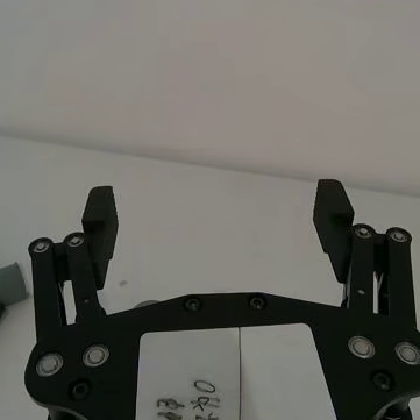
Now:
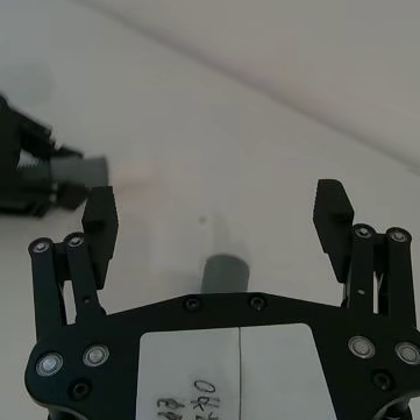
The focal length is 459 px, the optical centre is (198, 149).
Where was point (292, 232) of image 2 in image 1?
[211, 254]
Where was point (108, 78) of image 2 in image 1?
[11, 159]
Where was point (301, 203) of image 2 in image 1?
[216, 227]
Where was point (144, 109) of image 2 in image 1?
[52, 179]
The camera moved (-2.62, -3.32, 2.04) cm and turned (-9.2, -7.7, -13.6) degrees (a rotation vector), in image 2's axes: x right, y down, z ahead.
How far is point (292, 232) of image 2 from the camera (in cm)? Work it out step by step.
In image 1: (211, 254)
Lens distortion: small
With the camera's turn undone = (211, 254) rotated by (9.2, 7.7, 13.6) degrees = (256, 187)
Disparity in y = 187 − 232 = -45 px
Pixels from centre = 187 − 149 = 38 px
Depth = (focal length × move down − pixels from centre × move ahead) ÷ disparity = (459 × (-3.32) − 38 × 2.04) ÷ (-45) = (-1523.88 − 77.52) ÷ (-45) = -1601.4 ÷ (-45) = 35.6 cm
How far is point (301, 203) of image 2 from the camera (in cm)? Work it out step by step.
In image 1: (216, 227)
Lens distortion: small
With the camera's turn undone = (216, 227) rotated by (9.2, 7.7, 13.6) degrees = (267, 163)
Disparity in y = 163 − 203 = -40 px
Pixels from centre = 163 − 149 = 14 px
Depth = (focal length × move down − pixels from centre × move ahead) ÷ disparity = (459 × (-3.32) − 14 × 2.04) ÷ (-40) = (-1523.88 − 28.56) ÷ (-40) = -1552.44 ÷ (-40) = 38.8 cm
